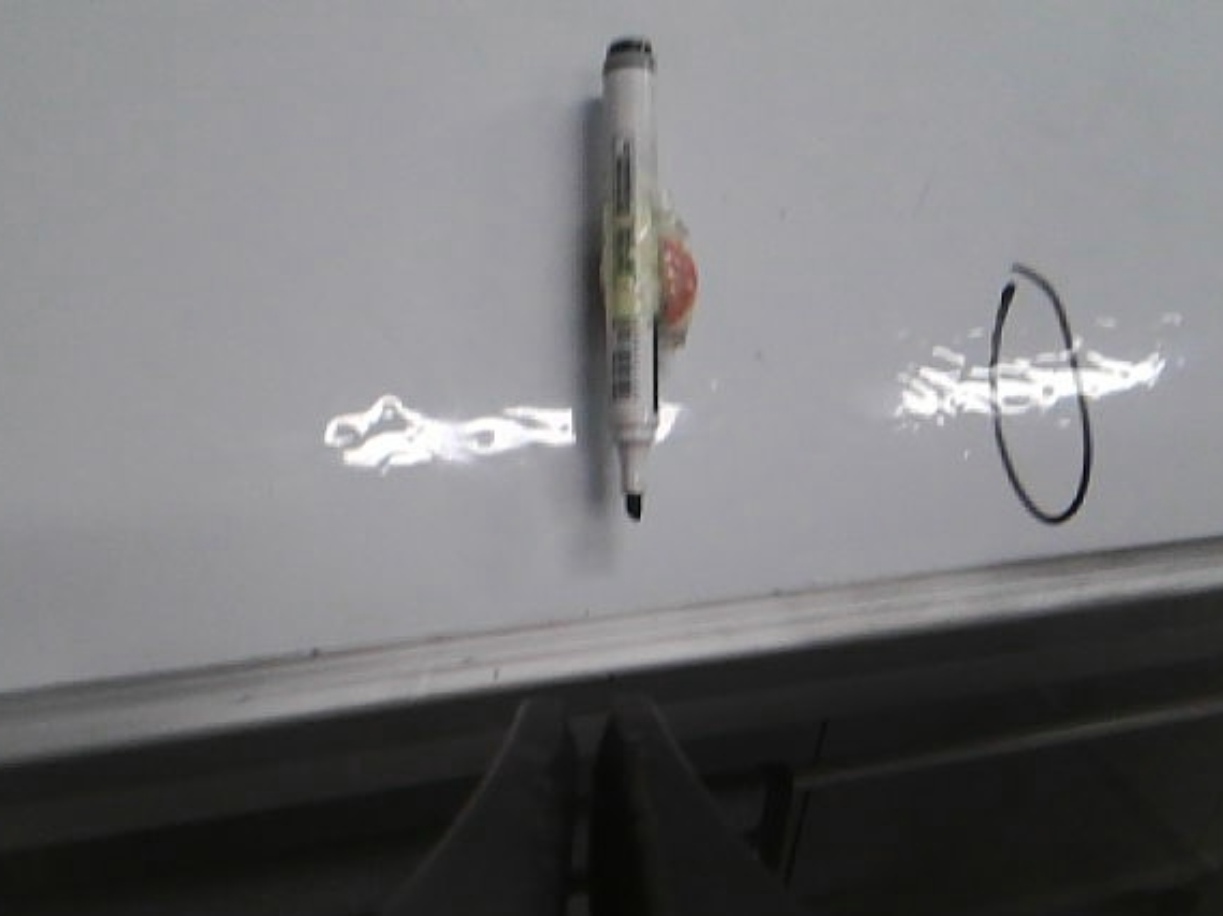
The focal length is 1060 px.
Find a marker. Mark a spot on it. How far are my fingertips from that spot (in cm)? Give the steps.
Where the fingertips would meet: at (586, 774), depth ≈ 11.6 cm
Marker: at (628, 65), depth ≈ 29.5 cm
Ahead = object depth − fingertip depth = 29.5 − 11.6 = 17.9 cm
Right of the fingertips ≈ 1.1 cm
Down from the fingertips ≈ -14.6 cm
Distance = √(ahead² + right² + down²) = √(17.9² + 1.1² + (-14.6)²) = 23.1 cm
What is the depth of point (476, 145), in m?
0.30
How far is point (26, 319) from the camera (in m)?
0.27
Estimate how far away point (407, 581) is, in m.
0.29
